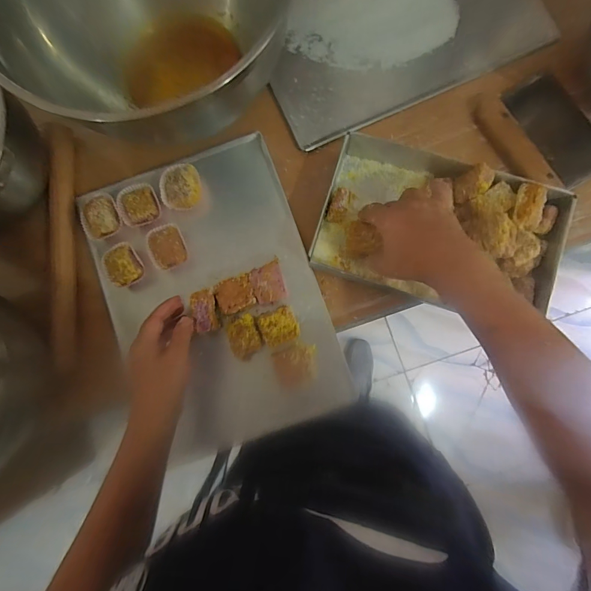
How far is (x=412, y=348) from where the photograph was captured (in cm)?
122.4

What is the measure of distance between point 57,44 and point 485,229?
512 mm

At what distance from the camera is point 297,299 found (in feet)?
1.428

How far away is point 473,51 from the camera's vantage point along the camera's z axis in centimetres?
45.8

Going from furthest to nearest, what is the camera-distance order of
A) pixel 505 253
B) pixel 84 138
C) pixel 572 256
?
1. pixel 572 256
2. pixel 84 138
3. pixel 505 253

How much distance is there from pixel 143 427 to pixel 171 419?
2.9 centimetres

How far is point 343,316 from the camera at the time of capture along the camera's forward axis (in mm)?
436

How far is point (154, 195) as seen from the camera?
43.8 centimetres

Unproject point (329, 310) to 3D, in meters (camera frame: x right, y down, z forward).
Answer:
(0.042, 0.018, 0.436)

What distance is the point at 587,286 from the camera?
4.281 ft

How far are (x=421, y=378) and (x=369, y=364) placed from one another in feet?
0.670

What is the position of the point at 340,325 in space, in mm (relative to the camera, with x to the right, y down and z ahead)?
(55, 36, 434)

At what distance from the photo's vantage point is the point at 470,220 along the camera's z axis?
40.7cm

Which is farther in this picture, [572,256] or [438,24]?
[572,256]

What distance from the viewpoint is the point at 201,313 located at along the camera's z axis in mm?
399

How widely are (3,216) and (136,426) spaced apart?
0.929 ft

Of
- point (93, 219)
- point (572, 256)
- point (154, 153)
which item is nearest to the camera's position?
point (93, 219)

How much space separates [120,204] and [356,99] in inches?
12.85

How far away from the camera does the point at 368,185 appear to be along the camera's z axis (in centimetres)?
44.7

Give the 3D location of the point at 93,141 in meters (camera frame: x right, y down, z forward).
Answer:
(-0.280, -0.213, 0.489)

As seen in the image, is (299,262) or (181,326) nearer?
(181,326)

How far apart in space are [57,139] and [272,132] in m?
0.273

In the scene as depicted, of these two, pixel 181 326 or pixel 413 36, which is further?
pixel 413 36
